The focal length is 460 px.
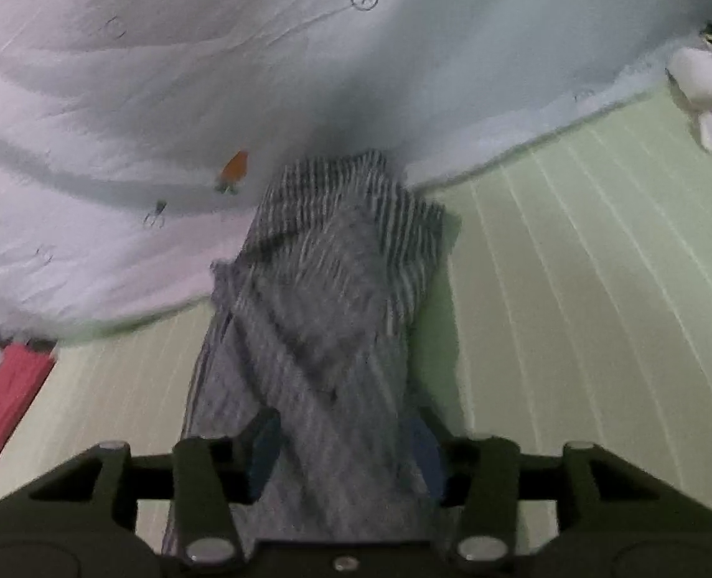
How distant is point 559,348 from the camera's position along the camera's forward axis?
0.282m

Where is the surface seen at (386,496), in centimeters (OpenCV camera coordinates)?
(1.6, 10.7, 22.5)

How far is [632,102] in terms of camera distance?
1.450 feet

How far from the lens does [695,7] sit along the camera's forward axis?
376 mm

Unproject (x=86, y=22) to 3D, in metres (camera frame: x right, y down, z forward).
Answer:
(-0.315, -0.321, 0.419)

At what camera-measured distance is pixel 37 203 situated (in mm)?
559

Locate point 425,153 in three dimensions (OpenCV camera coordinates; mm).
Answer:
(80, -155, 519)

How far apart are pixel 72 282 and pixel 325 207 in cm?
39.8

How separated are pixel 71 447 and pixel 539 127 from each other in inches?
25.95

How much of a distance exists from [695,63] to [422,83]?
1.023 ft

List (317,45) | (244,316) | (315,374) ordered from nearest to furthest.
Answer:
(315,374) < (244,316) < (317,45)

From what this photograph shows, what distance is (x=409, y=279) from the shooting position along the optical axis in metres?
0.366

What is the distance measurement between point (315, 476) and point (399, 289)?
16.1 cm

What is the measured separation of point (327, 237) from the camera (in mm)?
422

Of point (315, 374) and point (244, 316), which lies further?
point (244, 316)

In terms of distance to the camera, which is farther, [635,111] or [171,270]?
[171,270]

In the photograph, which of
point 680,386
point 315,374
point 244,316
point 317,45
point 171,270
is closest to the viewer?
point 680,386

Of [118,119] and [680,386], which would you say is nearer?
[680,386]

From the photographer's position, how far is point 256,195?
0.582m

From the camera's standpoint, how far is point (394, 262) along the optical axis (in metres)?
0.390

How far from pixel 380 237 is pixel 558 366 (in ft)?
0.653

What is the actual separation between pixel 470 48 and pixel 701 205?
289 millimetres

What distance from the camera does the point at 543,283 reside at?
328 millimetres
